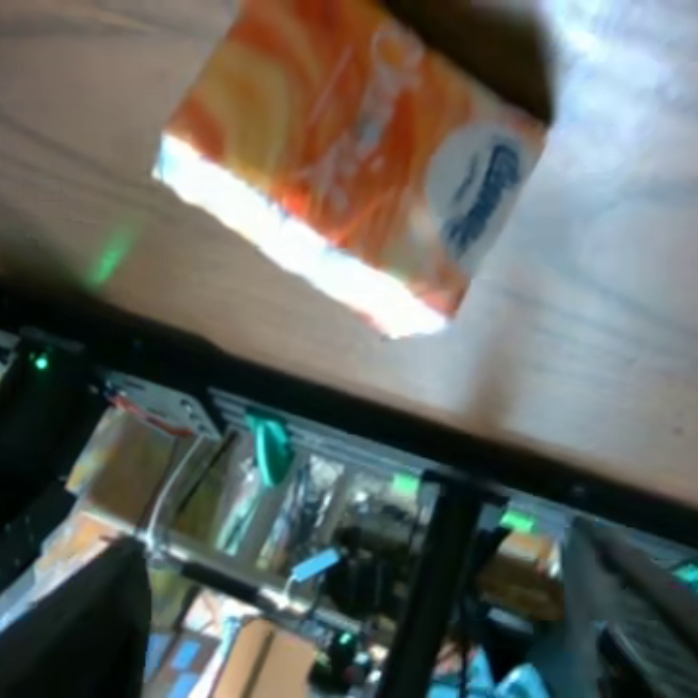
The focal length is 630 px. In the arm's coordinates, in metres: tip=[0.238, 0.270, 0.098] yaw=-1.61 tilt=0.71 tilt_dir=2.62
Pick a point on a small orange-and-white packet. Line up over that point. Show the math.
Small orange-and-white packet: at (348, 163)
Spot straight below the gripper: (448, 295)
Gap right in the image: about -0.025 m
Gap up in the image: about 0.015 m
Image right, in the arm's axes = (cos(yaw), sin(yaw)) = (cos(-1.61), sin(-1.61)) = (-0.039, -0.999)
Image up, in the arm's axes = (-sin(yaw), cos(yaw)) = (0.999, -0.039)
Move = gap right * image right + gap up * image up = -0.025 * (-0.039, -0.999) + 0.015 * (0.999, -0.039) = (0.016, 0.024) m
New position = tip + move = (0.238, 0.270) + (0.016, 0.024) = (0.254, 0.294) m
Distance to move = sqrt(0.016^2 + 0.024^2) = 0.029 m
Lined up already (within 0.02 m)? 0.029 >= 0.02, so no
